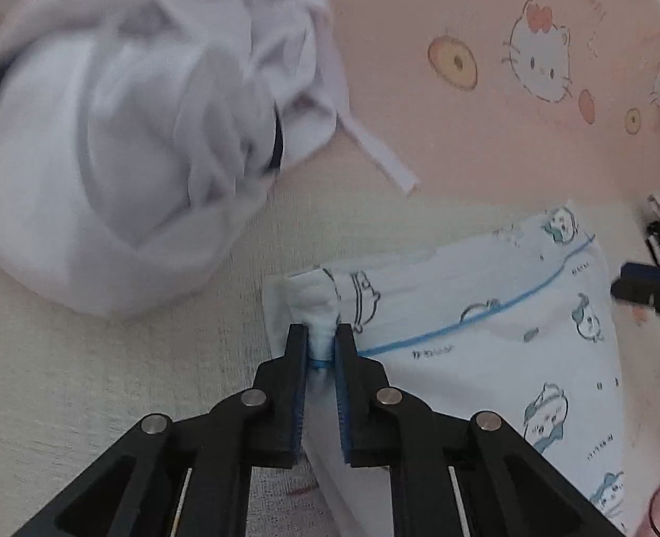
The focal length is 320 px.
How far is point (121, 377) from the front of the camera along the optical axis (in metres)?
0.114

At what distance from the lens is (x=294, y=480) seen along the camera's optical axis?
116 mm

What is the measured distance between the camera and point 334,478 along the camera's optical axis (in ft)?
0.377

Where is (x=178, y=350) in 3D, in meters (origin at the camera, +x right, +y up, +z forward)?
(-0.066, -0.036, 0.127)

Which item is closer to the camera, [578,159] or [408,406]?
[408,406]

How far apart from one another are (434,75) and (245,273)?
0.256 meters

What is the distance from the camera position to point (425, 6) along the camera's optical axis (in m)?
0.222

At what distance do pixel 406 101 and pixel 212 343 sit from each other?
232 mm

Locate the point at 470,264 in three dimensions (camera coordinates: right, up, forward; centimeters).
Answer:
(8.3, 0.2, 17.9)

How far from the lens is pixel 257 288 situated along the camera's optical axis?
149mm

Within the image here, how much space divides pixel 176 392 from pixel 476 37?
0.393m

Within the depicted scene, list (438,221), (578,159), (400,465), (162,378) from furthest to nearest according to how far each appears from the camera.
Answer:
(578,159) → (438,221) → (162,378) → (400,465)

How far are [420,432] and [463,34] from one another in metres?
0.350

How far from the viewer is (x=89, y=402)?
4.12 inches

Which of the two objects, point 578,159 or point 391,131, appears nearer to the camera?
point 391,131

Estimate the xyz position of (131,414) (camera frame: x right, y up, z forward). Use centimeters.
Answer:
(-8.4, -6.4, 10.9)

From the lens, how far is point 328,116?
7.65 inches

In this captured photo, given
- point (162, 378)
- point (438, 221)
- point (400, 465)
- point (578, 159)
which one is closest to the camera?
point (400, 465)

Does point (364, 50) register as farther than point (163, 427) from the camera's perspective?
Yes

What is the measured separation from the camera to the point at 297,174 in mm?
182

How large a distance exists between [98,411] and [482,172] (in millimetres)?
294

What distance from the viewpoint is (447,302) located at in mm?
162

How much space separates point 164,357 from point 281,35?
0.189 metres
